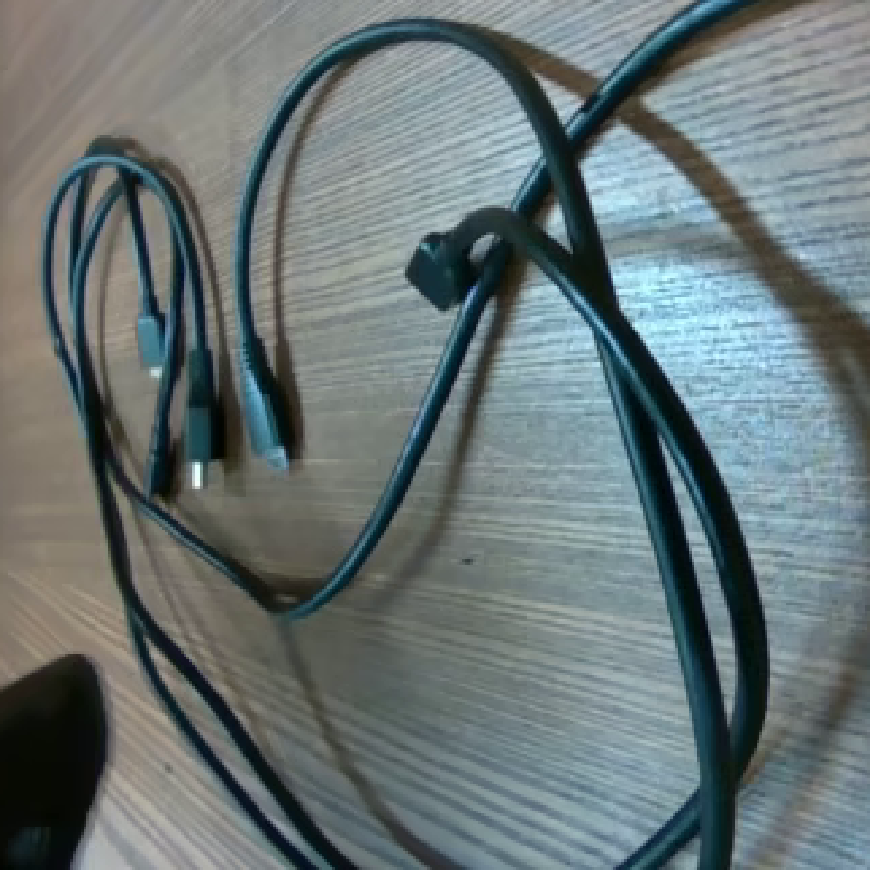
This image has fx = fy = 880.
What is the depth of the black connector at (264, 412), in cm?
30.1
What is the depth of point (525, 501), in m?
0.214
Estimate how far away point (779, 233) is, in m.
0.164
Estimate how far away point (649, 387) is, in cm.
14.0
